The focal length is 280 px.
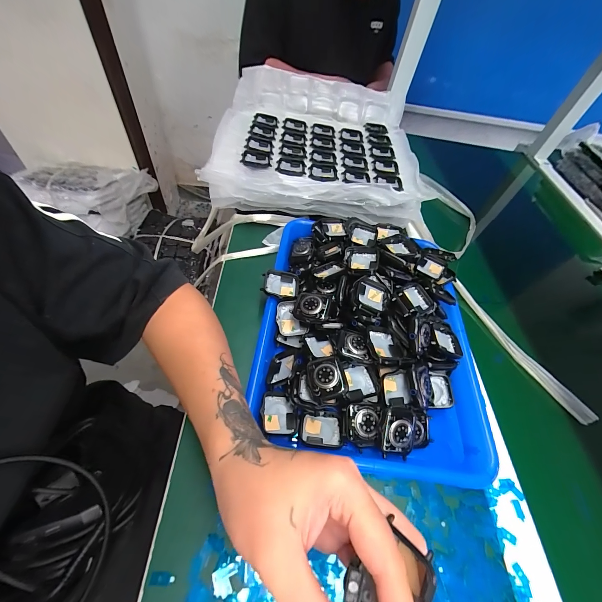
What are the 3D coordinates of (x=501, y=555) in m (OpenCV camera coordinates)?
(0.176, 0.224, 0.247)

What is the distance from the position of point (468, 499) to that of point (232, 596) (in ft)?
0.736

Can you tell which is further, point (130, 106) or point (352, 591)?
point (130, 106)

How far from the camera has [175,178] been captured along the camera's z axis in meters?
1.513

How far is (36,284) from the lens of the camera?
0.225 m

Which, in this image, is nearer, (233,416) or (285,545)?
(285,545)

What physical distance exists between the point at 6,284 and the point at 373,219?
1.485 ft

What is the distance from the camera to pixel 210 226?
58.7cm

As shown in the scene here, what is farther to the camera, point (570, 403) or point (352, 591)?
point (570, 403)

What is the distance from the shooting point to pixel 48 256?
227mm

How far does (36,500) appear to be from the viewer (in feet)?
0.929

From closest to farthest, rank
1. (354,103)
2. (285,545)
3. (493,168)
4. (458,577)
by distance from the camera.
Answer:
(285,545) → (458,577) → (354,103) → (493,168)

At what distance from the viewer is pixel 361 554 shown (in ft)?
0.444

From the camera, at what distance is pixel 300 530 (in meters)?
0.148

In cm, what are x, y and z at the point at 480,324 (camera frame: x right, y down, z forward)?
(26.0, 3.3, 40.4)

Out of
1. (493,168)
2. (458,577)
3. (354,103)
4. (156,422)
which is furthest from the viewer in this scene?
(493,168)

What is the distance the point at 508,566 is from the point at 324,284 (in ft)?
1.025

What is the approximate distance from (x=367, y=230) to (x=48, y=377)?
39.7 centimetres

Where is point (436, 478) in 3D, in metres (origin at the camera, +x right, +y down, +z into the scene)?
(0.124, 0.163, 0.257)

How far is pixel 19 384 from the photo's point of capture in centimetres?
23.7

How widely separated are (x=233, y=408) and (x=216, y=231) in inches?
13.98

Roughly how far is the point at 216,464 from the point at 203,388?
0.062 m

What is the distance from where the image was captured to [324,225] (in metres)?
0.431
